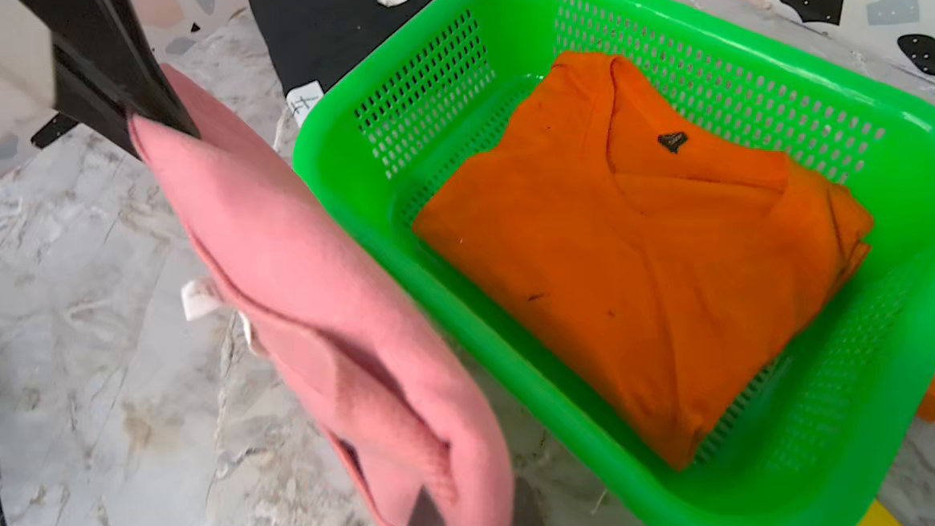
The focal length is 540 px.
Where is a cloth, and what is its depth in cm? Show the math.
Location: (661, 246)
Endpoints: (518, 110), (781, 348)
Apparent size = √((781 − 518)² + (348 − 110)²) = 355 px
Actual size ≈ 23.4 cm
Distance = focal length × actual size / apparent size = 540 × 23.4 / 355 = 35.6 cm
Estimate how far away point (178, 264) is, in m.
0.46
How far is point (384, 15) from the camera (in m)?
0.58
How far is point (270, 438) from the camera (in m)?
0.37
